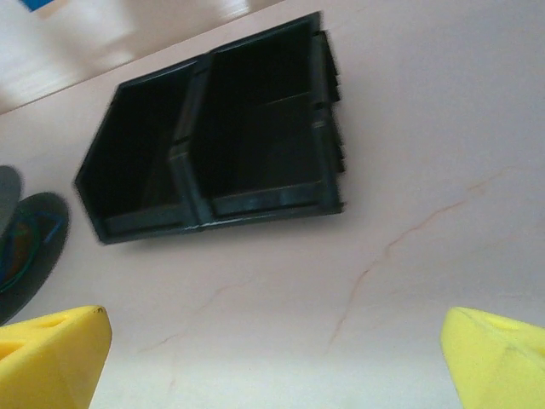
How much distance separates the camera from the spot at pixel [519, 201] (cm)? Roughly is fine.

About 23 cm

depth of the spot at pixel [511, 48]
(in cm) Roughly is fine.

About 29 cm

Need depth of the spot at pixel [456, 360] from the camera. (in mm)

About 87 mm

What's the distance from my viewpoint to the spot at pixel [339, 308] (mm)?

About 237 mm

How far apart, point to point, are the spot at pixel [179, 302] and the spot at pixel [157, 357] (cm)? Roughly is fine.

About 5 cm

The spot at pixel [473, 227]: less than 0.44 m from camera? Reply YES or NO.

YES

